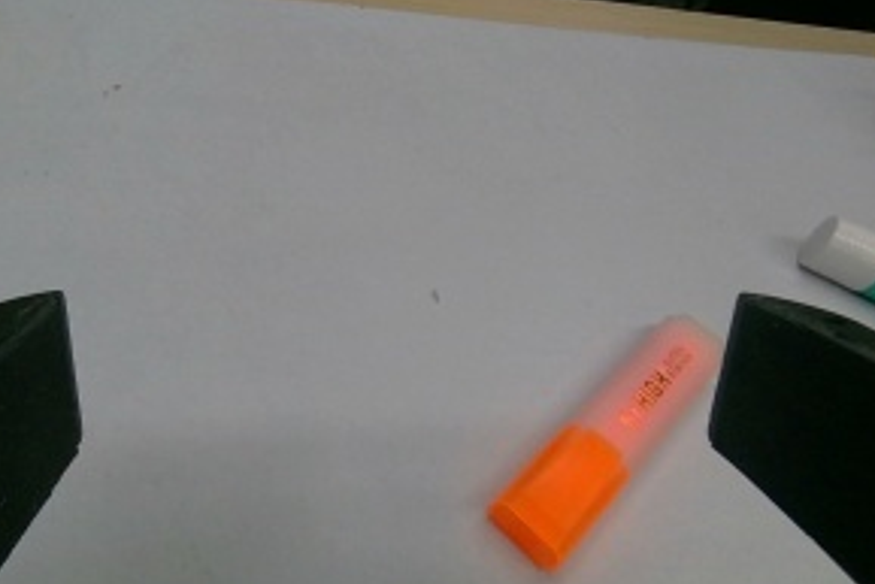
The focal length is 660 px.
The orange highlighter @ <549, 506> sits 0.186 m from the camera.
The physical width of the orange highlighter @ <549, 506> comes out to 0.023 m.
